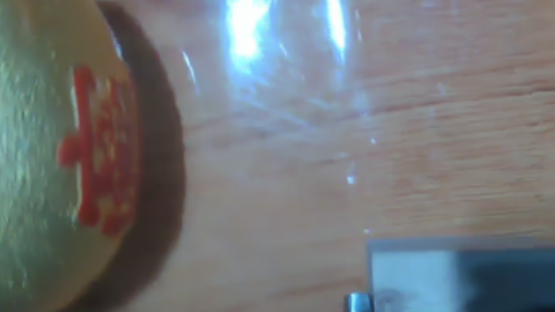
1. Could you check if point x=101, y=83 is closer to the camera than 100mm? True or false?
false
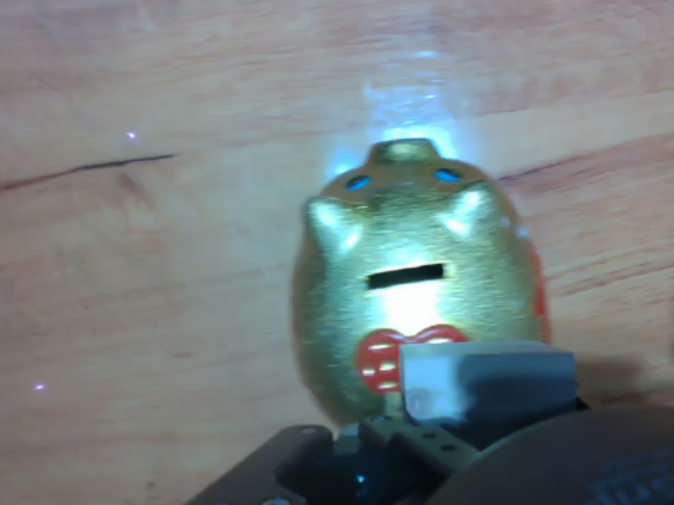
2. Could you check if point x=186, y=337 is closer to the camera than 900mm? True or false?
true
